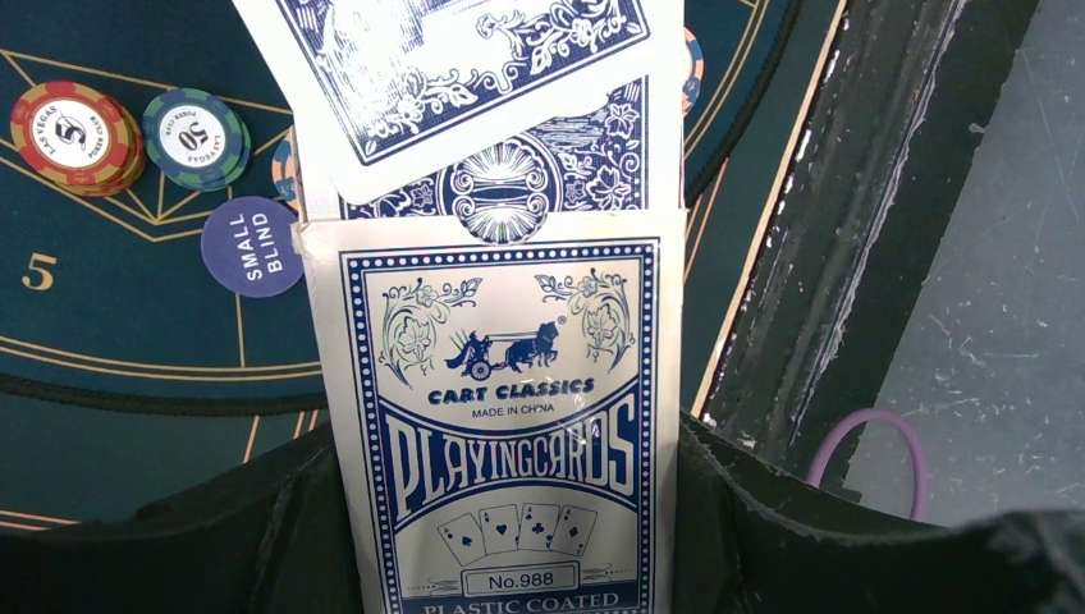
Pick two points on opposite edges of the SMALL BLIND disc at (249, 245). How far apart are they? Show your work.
Real span ~ 4.6 cm
Edge pixels: (244, 197), (256, 296)
Apparent span = sqrt((256 - 244)**2 + (296 - 197)**2) = 100 px
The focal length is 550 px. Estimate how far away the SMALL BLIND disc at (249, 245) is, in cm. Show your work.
Depth = focal length * real span / apparent span = 550 * 4.6 / 100 = 25.3 cm
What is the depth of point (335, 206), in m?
0.09
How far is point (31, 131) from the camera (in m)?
0.21
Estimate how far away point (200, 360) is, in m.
0.26
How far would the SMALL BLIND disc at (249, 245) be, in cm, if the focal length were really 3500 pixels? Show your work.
Depth = focal length * real span / apparent span = 3500 * 4.6 / 100 = 161.0 cm
